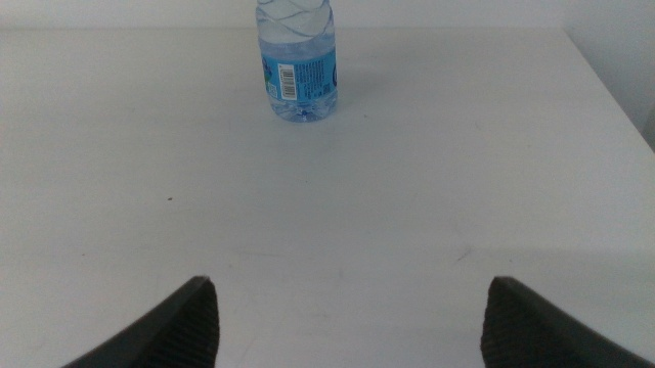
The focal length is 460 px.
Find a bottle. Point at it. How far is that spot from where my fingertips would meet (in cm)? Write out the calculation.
Where the fingertips would meet: pixel (353, 306), depth ≈ 11.9 cm
Bottle: pixel (294, 20), depth ≈ 36.7 cm
Forward = object depth - fingertip depth = 36.7 - 11.9 = 24.8 cm
Right of the fingertips ≈ -3.3 cm
Down from the fingertips ≈ -16.0 cm
Distance = √(forward² + right² + down²) = √(24.8² + (-3.3)² + (-16.0)²) = 29.7 cm
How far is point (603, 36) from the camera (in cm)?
56.6
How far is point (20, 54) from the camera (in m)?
0.569
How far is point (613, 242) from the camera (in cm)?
29.3
